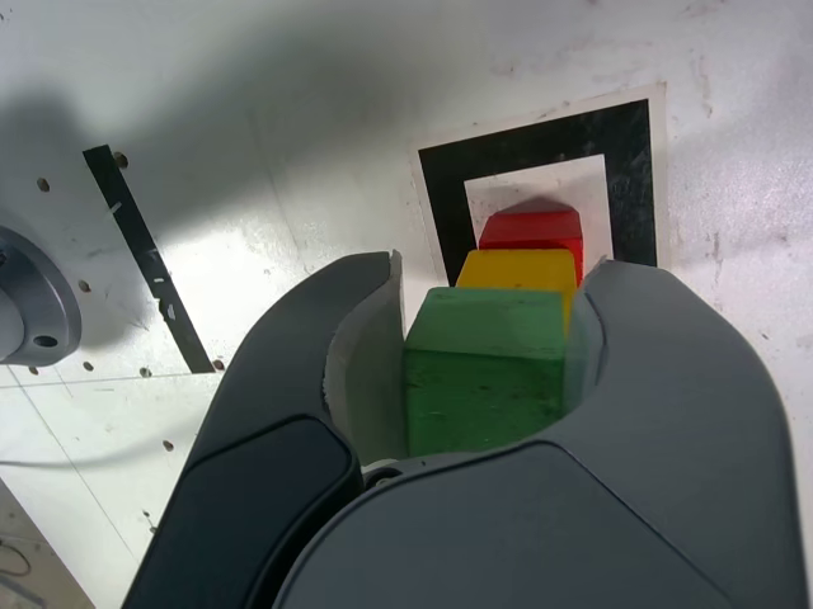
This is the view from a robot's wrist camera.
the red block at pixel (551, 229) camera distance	20.4 cm
